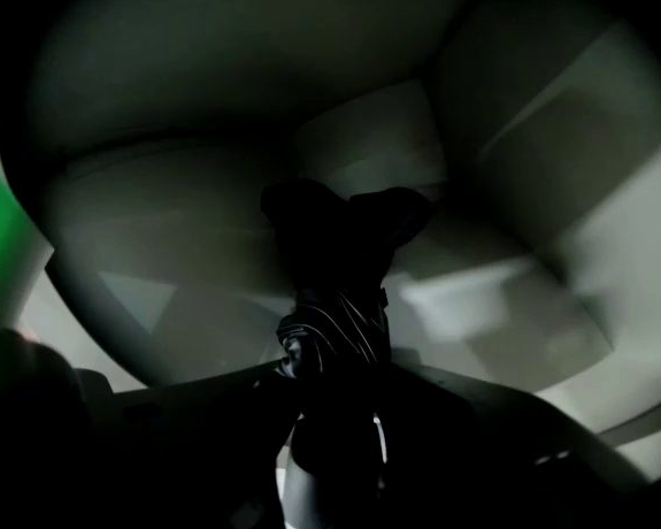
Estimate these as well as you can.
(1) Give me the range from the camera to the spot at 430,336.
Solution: 14.2 centimeters.
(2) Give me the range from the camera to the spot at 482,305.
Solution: 13.4 centimeters.
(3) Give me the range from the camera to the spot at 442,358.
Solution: 12.1 centimeters.
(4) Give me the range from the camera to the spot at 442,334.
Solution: 13.7 centimeters.
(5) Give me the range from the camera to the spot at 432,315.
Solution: 15.6 centimeters.
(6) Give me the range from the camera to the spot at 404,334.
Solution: 15.8 centimeters.
